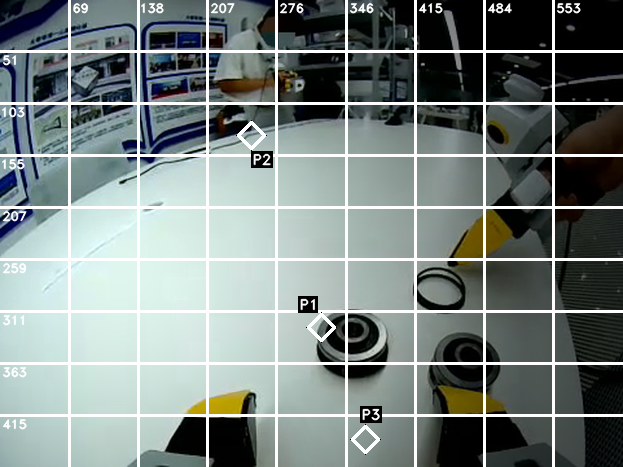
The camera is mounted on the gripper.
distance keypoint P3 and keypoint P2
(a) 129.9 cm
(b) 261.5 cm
a

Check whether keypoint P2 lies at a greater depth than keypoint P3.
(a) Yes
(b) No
a

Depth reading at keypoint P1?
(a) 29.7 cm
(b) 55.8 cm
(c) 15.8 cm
c

